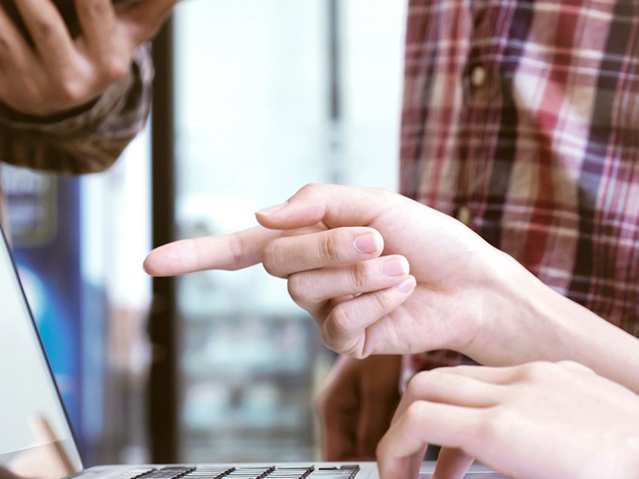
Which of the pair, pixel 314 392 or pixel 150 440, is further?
pixel 314 392

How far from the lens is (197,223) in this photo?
3474 millimetres

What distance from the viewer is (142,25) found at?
881 millimetres

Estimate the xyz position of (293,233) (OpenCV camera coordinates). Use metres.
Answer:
(-0.02, 0.00, 0.67)

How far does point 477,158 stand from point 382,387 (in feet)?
0.86

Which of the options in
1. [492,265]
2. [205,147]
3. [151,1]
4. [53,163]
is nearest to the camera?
[492,265]

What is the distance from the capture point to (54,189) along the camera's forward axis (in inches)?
151

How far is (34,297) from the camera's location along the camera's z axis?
12.4ft

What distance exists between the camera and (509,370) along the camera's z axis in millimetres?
502

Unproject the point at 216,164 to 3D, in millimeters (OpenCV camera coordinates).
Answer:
(-380, -274, 3475)

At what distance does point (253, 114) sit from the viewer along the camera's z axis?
352cm

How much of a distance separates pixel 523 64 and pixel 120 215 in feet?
10.1

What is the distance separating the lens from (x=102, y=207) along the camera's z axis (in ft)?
12.8

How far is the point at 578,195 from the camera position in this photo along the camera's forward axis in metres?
0.91

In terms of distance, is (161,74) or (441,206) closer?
(441,206)

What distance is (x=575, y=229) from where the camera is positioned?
93 centimetres

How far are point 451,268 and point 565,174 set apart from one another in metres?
0.28

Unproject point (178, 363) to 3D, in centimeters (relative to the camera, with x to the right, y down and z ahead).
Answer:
(-45, 40, 302)

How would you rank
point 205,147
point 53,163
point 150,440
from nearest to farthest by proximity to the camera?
point 53,163, point 150,440, point 205,147

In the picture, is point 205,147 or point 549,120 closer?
point 549,120

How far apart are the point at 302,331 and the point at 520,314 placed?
10.2 feet

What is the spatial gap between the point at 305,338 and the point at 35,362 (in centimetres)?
313

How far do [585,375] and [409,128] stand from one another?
0.60 metres
